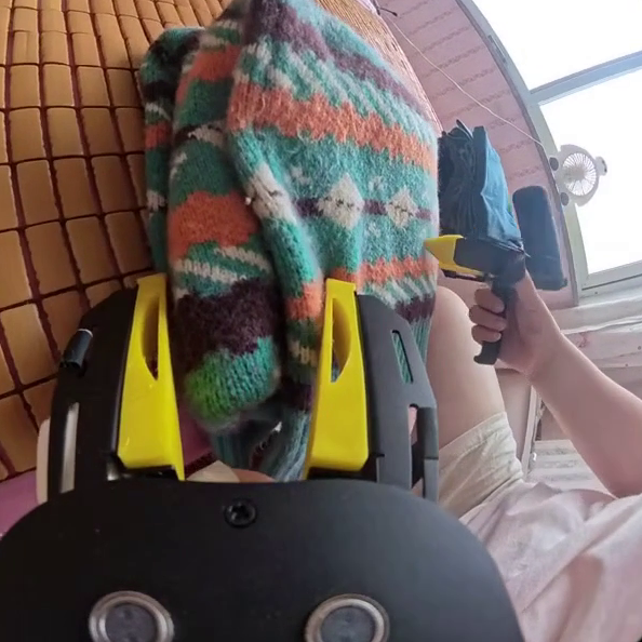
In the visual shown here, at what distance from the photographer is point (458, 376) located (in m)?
0.427

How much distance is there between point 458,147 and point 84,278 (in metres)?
0.707

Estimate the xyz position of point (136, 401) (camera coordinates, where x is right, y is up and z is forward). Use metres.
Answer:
(-0.045, -0.022, 0.066)

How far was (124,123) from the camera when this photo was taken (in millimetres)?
151

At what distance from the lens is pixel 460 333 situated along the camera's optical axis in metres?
0.466

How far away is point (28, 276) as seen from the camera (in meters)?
0.109

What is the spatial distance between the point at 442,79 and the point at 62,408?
1.859 meters

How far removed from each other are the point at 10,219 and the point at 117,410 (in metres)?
0.139

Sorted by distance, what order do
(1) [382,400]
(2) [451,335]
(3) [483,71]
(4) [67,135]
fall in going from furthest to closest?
(3) [483,71]
(2) [451,335]
(4) [67,135]
(1) [382,400]

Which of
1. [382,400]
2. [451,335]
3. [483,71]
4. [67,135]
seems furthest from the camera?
[483,71]

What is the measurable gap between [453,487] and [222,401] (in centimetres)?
34.3

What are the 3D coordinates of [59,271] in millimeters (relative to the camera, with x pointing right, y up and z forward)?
(-139, 22, 123)

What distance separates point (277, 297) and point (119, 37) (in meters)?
0.263

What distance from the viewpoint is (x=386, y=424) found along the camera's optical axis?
0.078 metres

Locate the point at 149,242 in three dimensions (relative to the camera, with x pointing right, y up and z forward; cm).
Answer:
(-10.7, 4.8, 16.7)

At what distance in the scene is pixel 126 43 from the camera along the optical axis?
14.5 centimetres

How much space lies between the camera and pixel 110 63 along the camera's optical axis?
0.136 meters

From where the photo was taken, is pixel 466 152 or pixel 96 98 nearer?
pixel 96 98

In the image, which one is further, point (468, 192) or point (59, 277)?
point (468, 192)

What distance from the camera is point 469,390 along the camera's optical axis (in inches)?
16.34

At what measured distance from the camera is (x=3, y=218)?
0.095m

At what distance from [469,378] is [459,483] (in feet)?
0.500
